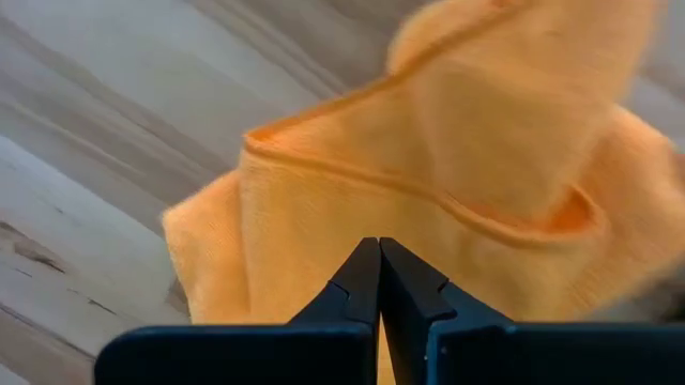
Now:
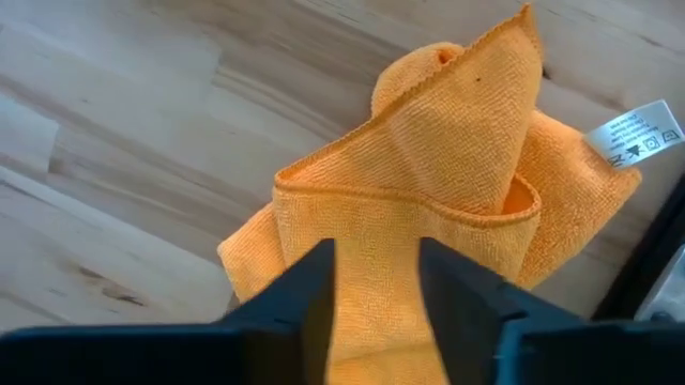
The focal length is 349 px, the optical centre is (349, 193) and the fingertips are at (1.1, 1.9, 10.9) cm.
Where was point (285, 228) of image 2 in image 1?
[250, 204]
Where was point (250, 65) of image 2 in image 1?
out of view
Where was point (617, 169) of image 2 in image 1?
out of view
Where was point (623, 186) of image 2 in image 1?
out of view
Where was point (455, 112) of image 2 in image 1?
[511, 79]
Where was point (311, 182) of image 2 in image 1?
[293, 150]
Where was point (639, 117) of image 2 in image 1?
out of view
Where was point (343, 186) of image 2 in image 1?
[332, 161]
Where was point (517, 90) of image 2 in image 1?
[607, 57]
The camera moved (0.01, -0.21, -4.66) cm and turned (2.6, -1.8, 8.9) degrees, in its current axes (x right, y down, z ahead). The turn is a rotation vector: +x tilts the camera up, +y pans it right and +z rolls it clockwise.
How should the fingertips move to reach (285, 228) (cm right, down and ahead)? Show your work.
Match in image 1: (250, 204)
Lens distortion: small
With the camera's turn undone = (250, 204) rotated by (-2.6, 1.8, -8.9) degrees = (265, 234)
Shift in x = 265 - 285 = -20 px
Pixels from centre = 265 - 349 = -84 px
Depth = (focal length * move right - pixels from centre * move ahead) / shift = (349 * 0.01 - (-84) * (-4.66)) / (-20) = (3.49 - 391.44) / (-20) = -387.95 / (-20) = 19.4 cm
Right of the camera = (x - centre x) * depth / focal length = (285 - 349) * 19.4 / 349 = -3.6 cm
Down from the camera = (y - centre y) * depth / focal length = (228 - 193) * 19.4 / 349 = 1.9 cm
Offset = (right, down, depth) - fingertips = (-3.6, 1.9, 19.4) - (1.1, 1.9, 10.9) = (-4.7, 0.0, 8.5) cm
Between the fingers? no
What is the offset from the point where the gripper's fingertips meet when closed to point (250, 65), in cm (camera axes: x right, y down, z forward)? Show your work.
Match in image 1: out of view, so can't triangulate
Depth by eye ~ 19.9 cm
Right of the camera = (x - centre x) * depth / focal length = (250 - 349) * 19.9 / 349 = -5.6 cm
Down from the camera = (y - centre y) * depth / focal length = (65 - 193) * 19.9 / 349 = -7.3 cm
Offset = (right, down, depth) - fingertips = (-5.6, -7.3, 19.9) - (1.1, 1.9, 10.9) = (-6.7, -9.2, 9.0) cm
Between the fingers? no
